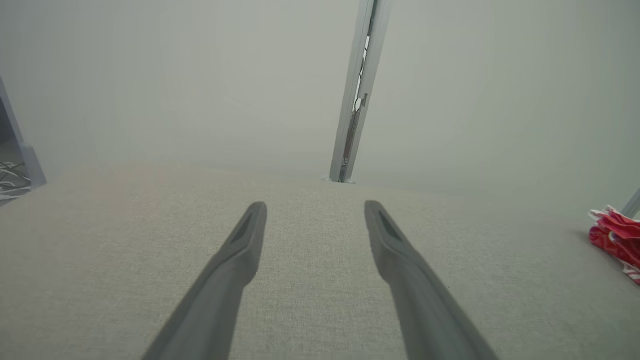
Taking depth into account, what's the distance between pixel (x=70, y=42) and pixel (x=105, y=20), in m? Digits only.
0.119
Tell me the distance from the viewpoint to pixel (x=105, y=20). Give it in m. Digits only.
0.562
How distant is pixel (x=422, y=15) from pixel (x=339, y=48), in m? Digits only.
0.208
